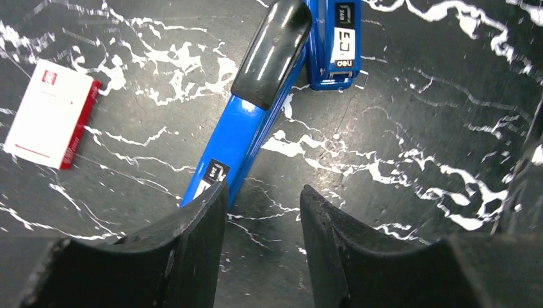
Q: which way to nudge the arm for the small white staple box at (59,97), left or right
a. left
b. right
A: a
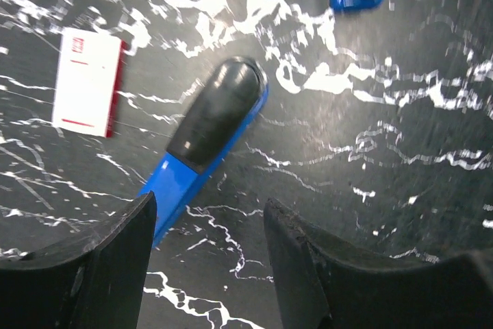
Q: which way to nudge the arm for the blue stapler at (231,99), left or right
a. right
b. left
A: a
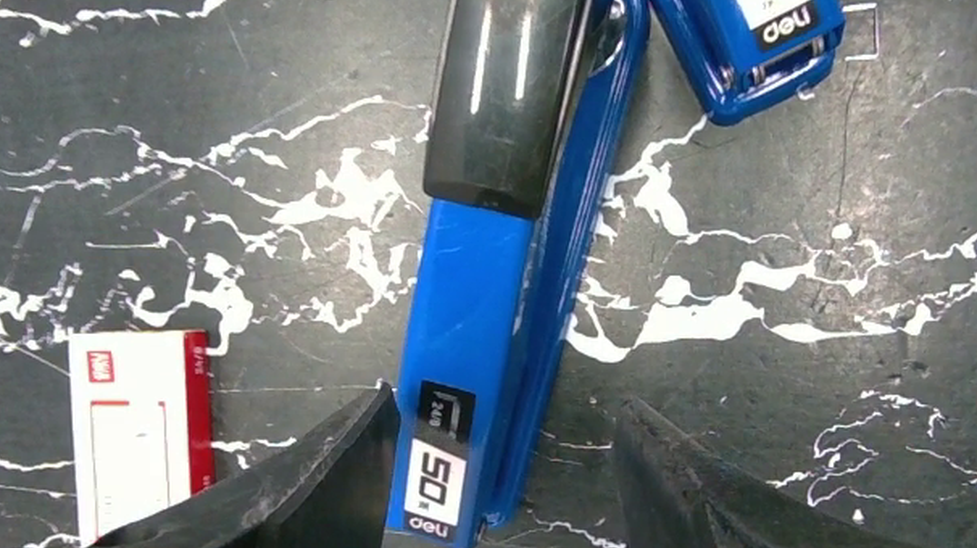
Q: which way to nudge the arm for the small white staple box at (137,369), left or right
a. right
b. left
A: b
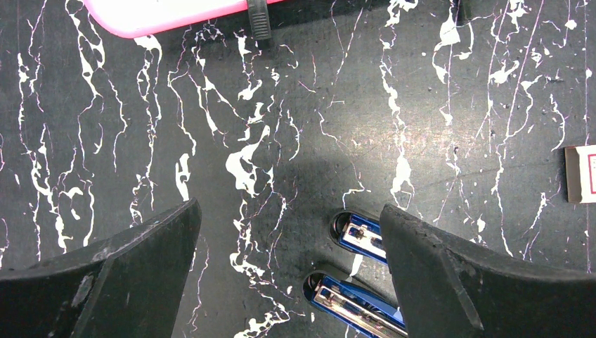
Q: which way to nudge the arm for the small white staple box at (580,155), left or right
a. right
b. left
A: a
